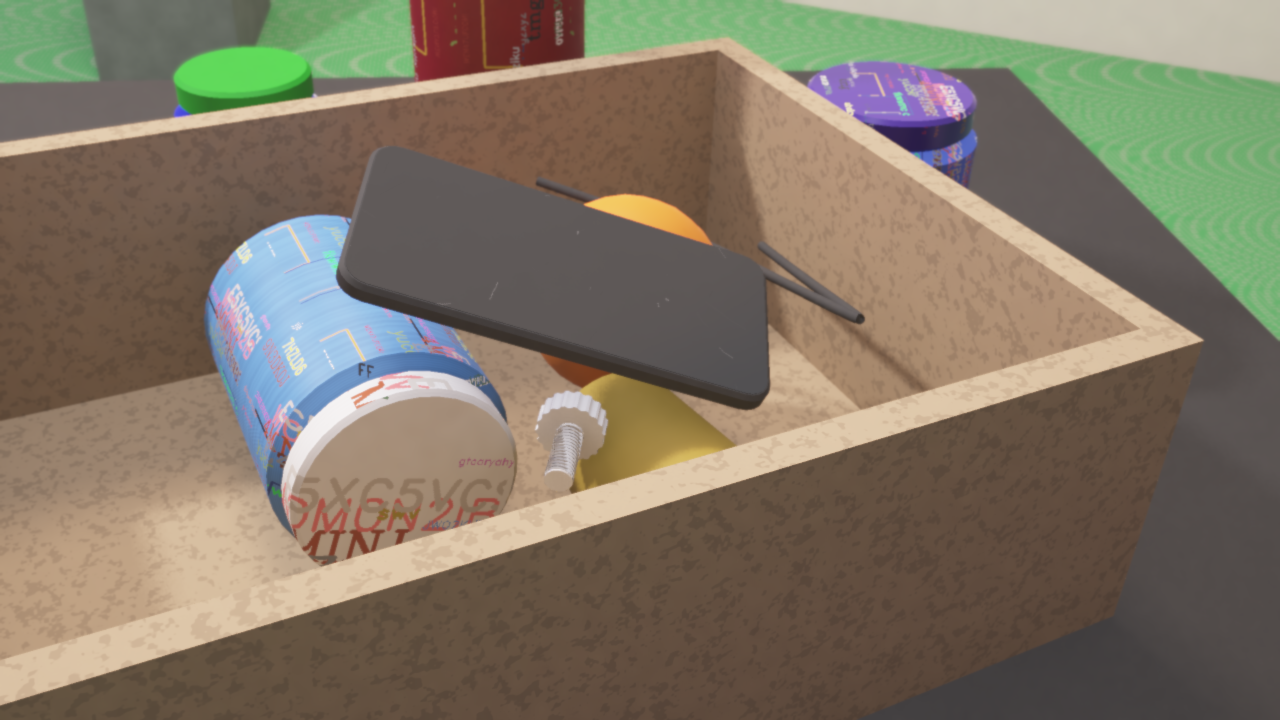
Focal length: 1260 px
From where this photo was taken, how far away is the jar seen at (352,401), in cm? 41.5
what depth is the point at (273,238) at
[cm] 49.8
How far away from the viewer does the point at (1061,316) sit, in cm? 43.2
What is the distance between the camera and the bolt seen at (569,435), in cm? 42.5
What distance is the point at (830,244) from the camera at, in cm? 55.3
